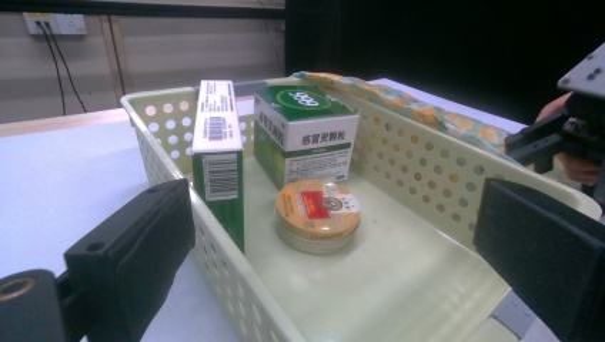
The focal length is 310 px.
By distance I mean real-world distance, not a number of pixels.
distance pixel (338, 30) to pixel (197, 251) ... 136.5 centimetres
closest between pixel (511, 210) and pixel (256, 250) ... Pixel (511, 210)
pixel (418, 146) depth (from camera) ... 27.2 centimetres
pixel (338, 30) z distance from camera ... 136.4 centimetres
depth at pixel (398, 327) ... 19.3 centimetres
